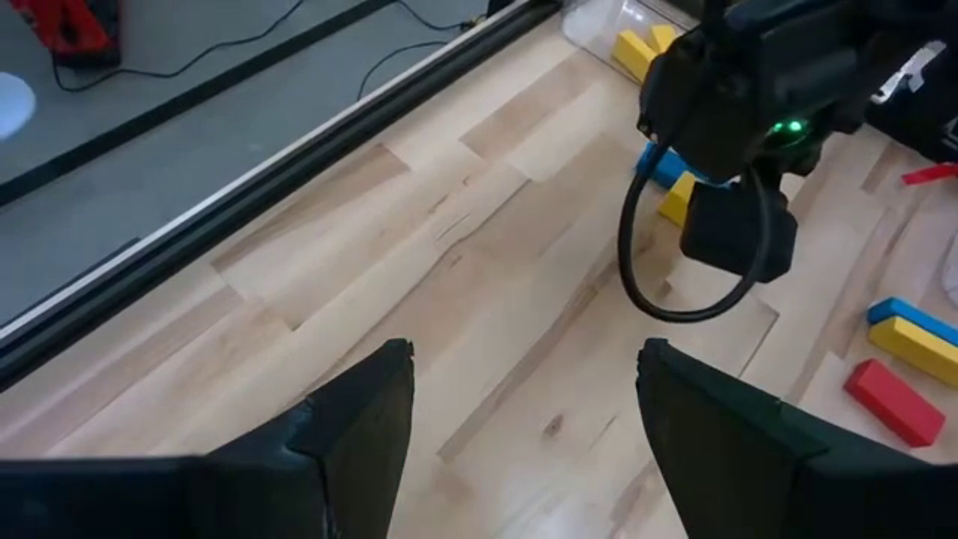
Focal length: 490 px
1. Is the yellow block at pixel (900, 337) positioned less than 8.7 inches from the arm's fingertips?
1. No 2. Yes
1
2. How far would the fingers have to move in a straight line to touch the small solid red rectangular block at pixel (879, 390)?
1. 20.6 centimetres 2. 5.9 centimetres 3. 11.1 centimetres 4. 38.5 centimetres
4
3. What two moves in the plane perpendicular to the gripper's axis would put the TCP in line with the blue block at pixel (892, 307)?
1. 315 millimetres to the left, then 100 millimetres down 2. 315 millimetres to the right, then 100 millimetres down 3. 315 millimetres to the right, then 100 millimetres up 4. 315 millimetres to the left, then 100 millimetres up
2
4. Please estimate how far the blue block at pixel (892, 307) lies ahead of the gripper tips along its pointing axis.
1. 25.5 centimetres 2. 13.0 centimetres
1
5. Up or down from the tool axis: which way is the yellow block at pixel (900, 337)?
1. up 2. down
2
